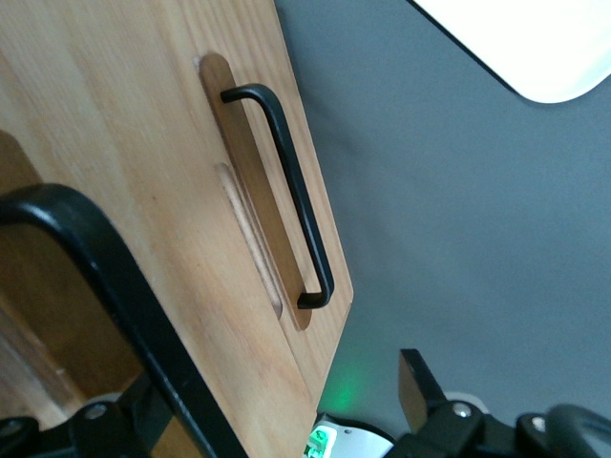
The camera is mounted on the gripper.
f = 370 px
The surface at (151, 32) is 17.3 centimetres above the floor.
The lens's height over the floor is 33.5 centimetres.
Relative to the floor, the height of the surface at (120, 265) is 27.3 centimetres.
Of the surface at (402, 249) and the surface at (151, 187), the surface at (151, 187) is higher.
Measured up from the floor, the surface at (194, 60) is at 14.8 centimetres.
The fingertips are 24.1 centimetres off the floor.
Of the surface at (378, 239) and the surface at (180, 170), the surface at (378, 239) is lower.
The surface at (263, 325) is 18.2 centimetres above the floor.
